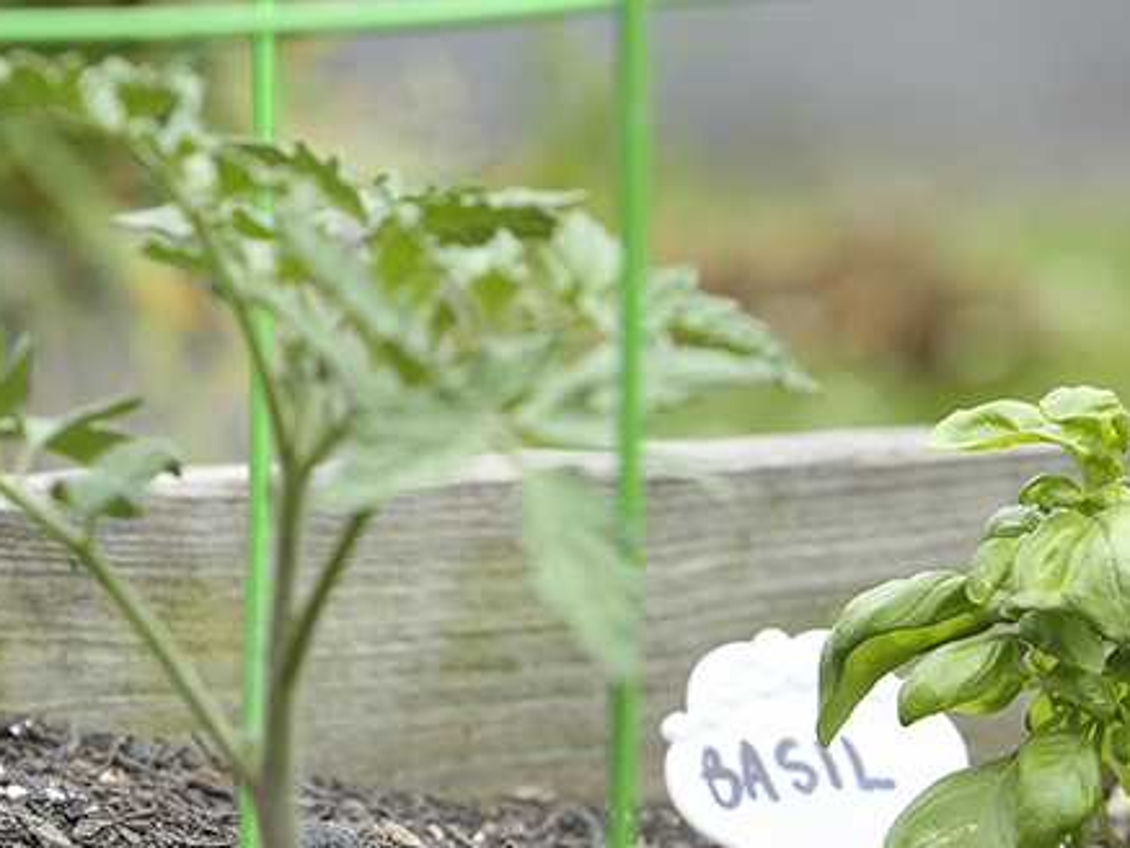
If you measured straight from the basil plant at column 1076, row 678 to the plant marker sign at column 784, row 761 with a ruler, what would you get in centimeters?
16 cm

Find the depth of the thin green stem at column 96, row 572. Give it in centimeters.
76 cm

